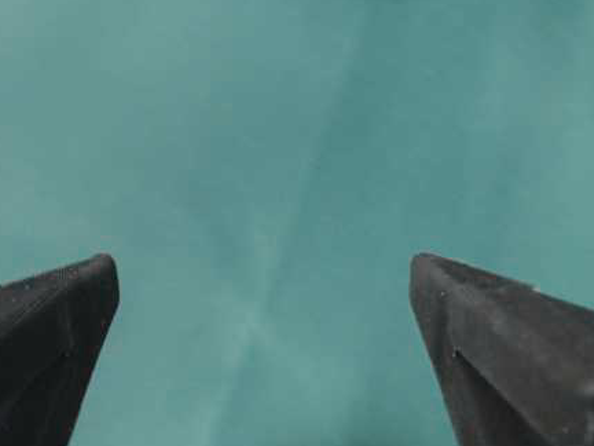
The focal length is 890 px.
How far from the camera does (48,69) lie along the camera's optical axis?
27.5 centimetres

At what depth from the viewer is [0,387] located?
0.107 metres

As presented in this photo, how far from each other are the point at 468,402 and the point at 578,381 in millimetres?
40

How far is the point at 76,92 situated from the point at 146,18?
0.112ft

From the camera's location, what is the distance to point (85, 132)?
270 mm

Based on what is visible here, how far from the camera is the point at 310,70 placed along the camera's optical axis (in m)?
0.289

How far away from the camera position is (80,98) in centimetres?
27.4

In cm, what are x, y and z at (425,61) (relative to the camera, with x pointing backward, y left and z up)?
(-29.7, -4.2, 5.3)

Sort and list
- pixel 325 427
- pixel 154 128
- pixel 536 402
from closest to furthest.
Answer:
pixel 536 402
pixel 325 427
pixel 154 128

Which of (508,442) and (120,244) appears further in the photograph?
(120,244)

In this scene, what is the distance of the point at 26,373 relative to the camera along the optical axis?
0.115 meters

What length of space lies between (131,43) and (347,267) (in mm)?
98

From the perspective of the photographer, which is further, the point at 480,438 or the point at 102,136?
the point at 102,136

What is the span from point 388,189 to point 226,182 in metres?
0.051

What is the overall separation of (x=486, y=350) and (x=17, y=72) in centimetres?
20.0

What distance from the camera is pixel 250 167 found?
276 millimetres

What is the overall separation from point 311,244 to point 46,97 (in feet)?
0.303

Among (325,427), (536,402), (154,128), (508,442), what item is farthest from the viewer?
(154,128)

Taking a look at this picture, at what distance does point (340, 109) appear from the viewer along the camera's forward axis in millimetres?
287

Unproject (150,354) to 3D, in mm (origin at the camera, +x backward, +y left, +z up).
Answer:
(-252, 42, -37)

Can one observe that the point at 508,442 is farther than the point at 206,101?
No

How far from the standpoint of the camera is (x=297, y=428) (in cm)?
25.1

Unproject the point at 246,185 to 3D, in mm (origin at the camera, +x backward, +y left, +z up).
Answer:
(-273, 15, 12)
